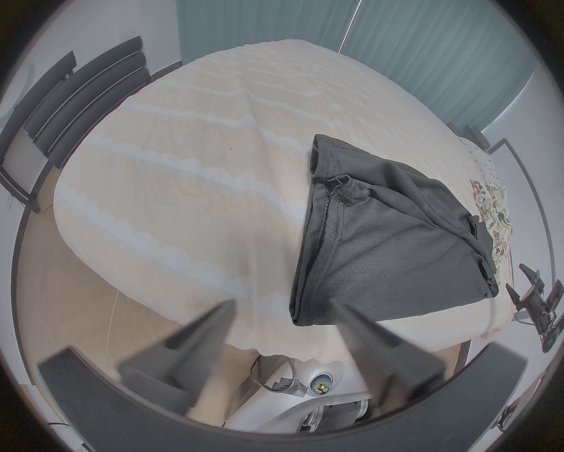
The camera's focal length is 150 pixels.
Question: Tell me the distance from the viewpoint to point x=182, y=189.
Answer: About 11.3 centimetres.

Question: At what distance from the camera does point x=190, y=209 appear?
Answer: About 10.9 centimetres from the camera.

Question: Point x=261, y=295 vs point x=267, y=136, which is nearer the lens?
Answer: Point x=261, y=295, by the look of it.

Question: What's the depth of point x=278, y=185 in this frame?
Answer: It's about 13.1 centimetres away.

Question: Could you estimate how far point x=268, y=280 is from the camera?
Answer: The depth is 10.4 centimetres.

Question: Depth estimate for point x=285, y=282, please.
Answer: I'd estimate 10.5 centimetres.

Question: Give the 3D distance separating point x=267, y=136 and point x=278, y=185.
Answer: About 6.6 centimetres, straight-line.

